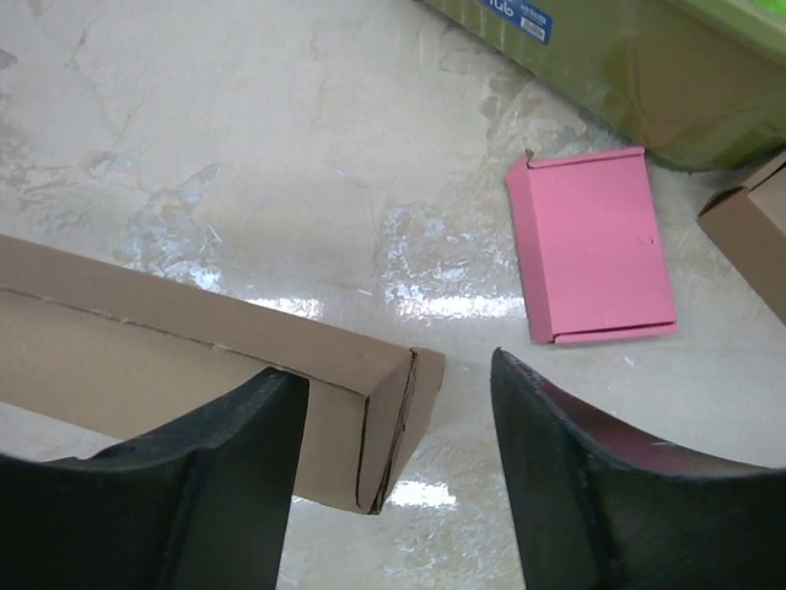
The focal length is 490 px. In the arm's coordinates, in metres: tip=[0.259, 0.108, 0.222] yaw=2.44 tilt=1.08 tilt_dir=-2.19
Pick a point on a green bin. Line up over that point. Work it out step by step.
Green bin: pixel (685, 74)
Where the gripper would land: (441, 381)
Offset right in the image ~ 0.136 m
Offset up in the image ~ 0.153 m
Image right, in the arm's axes = (cos(yaw), sin(yaw)) = (cos(2.44), sin(2.44)) = (-0.764, 0.645)
Image up, in the arm's axes = (-sin(yaw), cos(yaw)) = (-0.645, -0.764)
Move = offset right * image right + offset up * image up = 0.136 * (-0.764, 0.645) + 0.153 * (-0.645, -0.764) = (-0.203, -0.029) m
Target = tip + move = (0.259, 0.108) + (-0.203, -0.029) = (0.056, 0.079) m
Length of the move = sqrt((-0.203)**2 + (-0.029)**2) = 0.205 m
Lined up to begin with (within 0.02 m)? 0.205 >= 0.02, so no
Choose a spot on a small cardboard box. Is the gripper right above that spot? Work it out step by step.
Small cardboard box: pixel (743, 218)
Where the gripper would land: (441, 381)
Offset right in the image ~ 0.194 m
Offset up in the image ~ 0.099 m
Image right, in the arm's axes = (cos(yaw), sin(yaw)) = (cos(2.44), sin(2.44)) = (-0.764, 0.645)
Image up, in the arm's axes = (-sin(yaw), cos(yaw)) = (-0.645, -0.764)
Move = offset right * image right + offset up * image up = 0.194 * (-0.764, 0.645) + 0.099 * (-0.645, -0.764) = (-0.212, 0.049) m
Target = tip + move = (0.259, 0.108) + (-0.212, 0.049) = (0.047, 0.157) m
Length of the move = sqrt((-0.212)**2 + 0.049**2) = 0.218 m
Lined up (within 0.02 m)? 0.218 >= 0.02, so no
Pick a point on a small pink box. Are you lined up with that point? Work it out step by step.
Small pink box: pixel (591, 252)
Where the gripper would land: (441, 381)
Offset right in the image ~ 0.104 m
Offset up in the image ~ 0.085 m
Image right, in the arm's axes = (cos(yaw), sin(yaw)) = (cos(2.44), sin(2.44)) = (-0.764, 0.645)
Image up, in the arm's axes = (-sin(yaw), cos(yaw)) = (-0.645, -0.764)
Move = offset right * image right + offset up * image up = 0.104 * (-0.764, 0.645) + 0.085 * (-0.645, -0.764) = (-0.134, 0.002) m
Target = tip + move = (0.259, 0.108) + (-0.134, 0.002) = (0.125, 0.110) m
Length of the move = sqrt((-0.134)**2 + 0.002**2) = 0.134 m
Lined up (within 0.02 m)? 0.134 >= 0.02, so no
